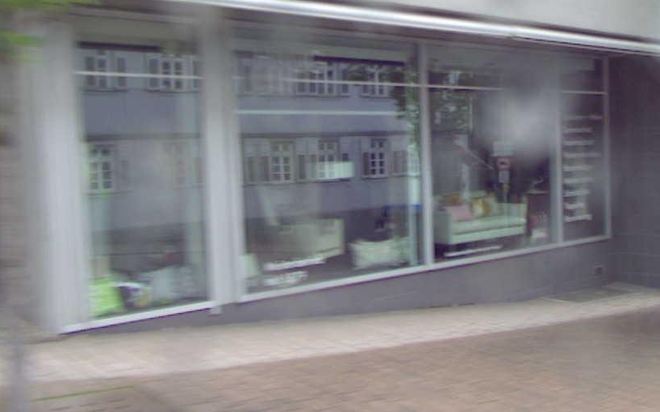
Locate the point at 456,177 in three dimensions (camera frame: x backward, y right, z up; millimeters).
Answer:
(-11734, 1868, 407)

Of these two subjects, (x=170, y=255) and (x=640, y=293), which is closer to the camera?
(x=170, y=255)

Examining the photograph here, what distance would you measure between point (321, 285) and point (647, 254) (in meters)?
6.10

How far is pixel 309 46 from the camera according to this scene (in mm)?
8792

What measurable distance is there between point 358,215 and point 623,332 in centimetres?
600

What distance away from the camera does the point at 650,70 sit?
39.3 feet

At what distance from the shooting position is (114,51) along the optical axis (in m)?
7.88

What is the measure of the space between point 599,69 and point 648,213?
7.53 feet

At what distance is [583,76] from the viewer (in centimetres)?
1267

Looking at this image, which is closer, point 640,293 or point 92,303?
point 92,303

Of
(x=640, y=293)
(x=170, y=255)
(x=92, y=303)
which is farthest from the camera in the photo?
(x=640, y=293)

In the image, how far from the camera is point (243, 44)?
827cm

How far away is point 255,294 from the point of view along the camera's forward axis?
27.1 ft

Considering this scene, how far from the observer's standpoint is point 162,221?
1068 cm

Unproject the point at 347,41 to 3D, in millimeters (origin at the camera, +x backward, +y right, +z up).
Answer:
(-9255, 217, 1816)

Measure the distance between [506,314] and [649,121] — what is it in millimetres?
4614

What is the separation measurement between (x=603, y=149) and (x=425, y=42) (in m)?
4.11

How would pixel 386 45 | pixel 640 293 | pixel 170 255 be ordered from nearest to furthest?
pixel 170 255 → pixel 386 45 → pixel 640 293

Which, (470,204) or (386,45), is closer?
(386,45)

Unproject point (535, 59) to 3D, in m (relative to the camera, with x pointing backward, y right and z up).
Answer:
(-11.39, 2.94, 2.01)

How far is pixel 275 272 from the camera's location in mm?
9090

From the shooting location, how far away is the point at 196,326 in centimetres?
772

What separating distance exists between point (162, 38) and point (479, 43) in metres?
4.20
